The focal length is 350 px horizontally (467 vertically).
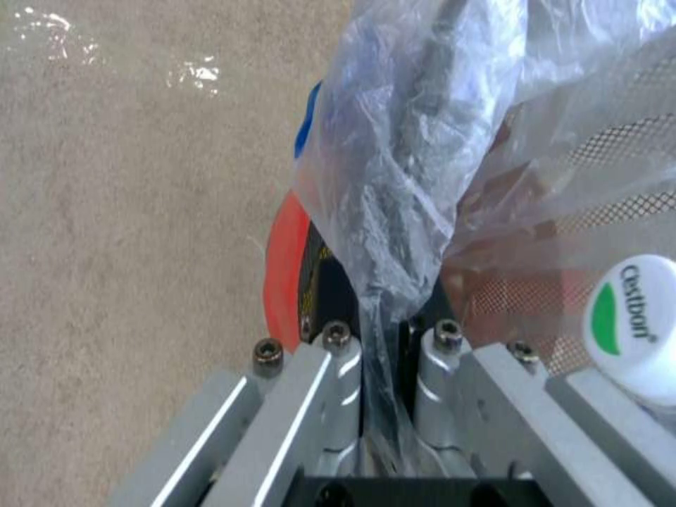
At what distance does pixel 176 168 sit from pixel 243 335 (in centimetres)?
17.9

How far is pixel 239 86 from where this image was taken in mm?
461

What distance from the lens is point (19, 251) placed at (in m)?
0.38

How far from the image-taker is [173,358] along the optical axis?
0.41 metres

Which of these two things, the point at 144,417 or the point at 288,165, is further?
the point at 288,165

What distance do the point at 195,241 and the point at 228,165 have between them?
0.09 meters

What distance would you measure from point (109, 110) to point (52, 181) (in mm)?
88

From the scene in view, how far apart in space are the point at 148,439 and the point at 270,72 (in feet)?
1.25

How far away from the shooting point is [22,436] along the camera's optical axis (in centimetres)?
36.3

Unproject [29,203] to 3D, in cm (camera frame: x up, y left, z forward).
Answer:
(4.3, 34.8, 38.4)

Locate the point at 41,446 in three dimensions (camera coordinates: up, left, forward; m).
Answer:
(-0.155, 0.320, 0.367)

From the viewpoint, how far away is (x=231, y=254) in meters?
0.44

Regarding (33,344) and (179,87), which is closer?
(33,344)

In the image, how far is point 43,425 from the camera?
1.210 feet

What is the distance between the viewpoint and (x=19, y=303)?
0.37 metres

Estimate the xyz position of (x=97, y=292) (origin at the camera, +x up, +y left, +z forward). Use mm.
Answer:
(-34, 279, 394)

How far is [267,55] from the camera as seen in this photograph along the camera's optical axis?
0.48 metres

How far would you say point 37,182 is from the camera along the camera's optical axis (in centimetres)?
38.8

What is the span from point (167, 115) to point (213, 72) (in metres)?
0.07

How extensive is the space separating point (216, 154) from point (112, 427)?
0.886 feet
